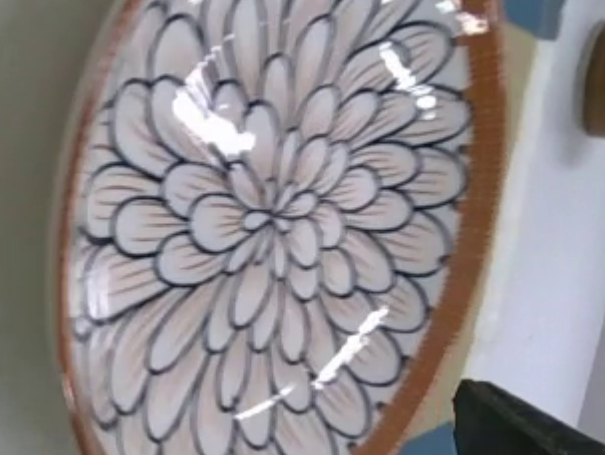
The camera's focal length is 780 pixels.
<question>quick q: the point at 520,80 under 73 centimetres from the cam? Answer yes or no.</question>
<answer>yes</answer>
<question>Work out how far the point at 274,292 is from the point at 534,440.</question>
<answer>14.7 centimetres</answer>
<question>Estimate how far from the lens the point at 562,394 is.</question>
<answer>60.4 centimetres</answer>
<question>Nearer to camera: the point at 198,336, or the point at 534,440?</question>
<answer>the point at 534,440</answer>
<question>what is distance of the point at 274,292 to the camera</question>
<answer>25.1 centimetres</answer>
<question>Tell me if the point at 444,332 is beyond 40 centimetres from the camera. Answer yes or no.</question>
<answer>no</answer>
